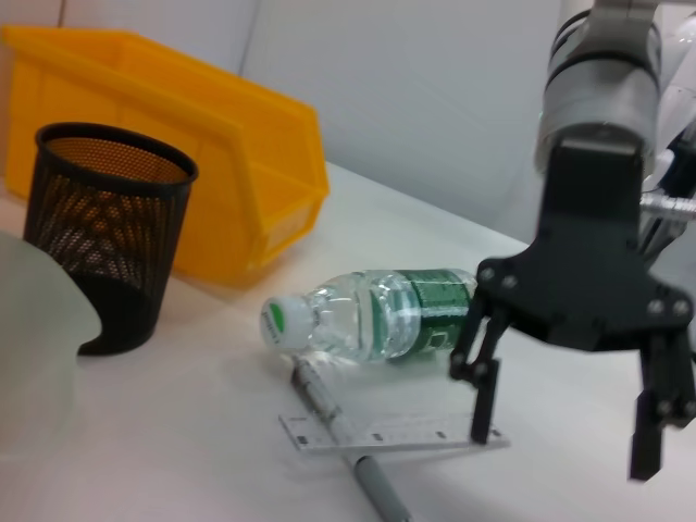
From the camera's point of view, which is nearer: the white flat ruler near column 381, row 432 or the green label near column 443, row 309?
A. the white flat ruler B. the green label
A
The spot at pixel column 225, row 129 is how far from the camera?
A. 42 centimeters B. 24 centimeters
A
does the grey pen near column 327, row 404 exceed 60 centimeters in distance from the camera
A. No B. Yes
A
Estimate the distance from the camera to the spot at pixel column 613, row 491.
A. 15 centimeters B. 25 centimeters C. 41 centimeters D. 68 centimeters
C
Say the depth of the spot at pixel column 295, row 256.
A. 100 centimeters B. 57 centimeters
B
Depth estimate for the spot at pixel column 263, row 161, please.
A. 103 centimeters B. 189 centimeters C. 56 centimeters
C
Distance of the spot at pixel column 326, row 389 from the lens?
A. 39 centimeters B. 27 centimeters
A
